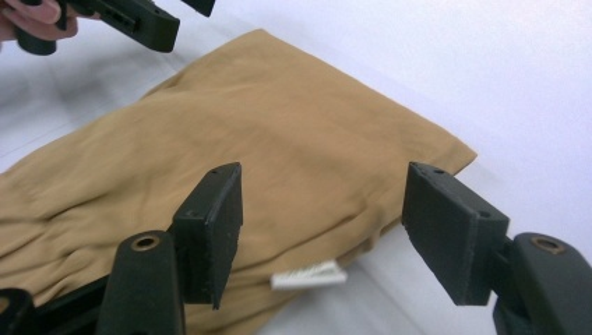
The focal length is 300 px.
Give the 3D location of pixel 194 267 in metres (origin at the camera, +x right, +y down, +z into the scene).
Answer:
(-0.023, 0.023, 0.069)

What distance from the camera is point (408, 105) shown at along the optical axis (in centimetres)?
20.5

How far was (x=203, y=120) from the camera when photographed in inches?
6.15

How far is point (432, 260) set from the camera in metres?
0.083

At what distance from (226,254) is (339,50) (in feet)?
0.713

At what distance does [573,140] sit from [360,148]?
0.422ft

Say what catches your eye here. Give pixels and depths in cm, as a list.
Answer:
- little white tag (307,274): 12.3 cm
- cloth (279,140): 14.9 cm

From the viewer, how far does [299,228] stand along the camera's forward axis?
0.421ft

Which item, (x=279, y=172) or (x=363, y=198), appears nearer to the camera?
(x=363, y=198)

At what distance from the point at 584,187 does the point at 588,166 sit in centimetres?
1.5

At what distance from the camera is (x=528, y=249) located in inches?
2.41

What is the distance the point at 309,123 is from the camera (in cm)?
15.7

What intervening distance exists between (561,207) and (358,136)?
0.107m

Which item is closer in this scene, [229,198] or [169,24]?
[229,198]

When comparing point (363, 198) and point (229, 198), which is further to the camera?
point (363, 198)

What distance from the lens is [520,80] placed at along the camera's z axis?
0.204 metres

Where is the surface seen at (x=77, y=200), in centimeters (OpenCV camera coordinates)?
(-10.1, 1.6, 14.0)

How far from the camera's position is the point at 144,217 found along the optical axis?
12.3 centimetres
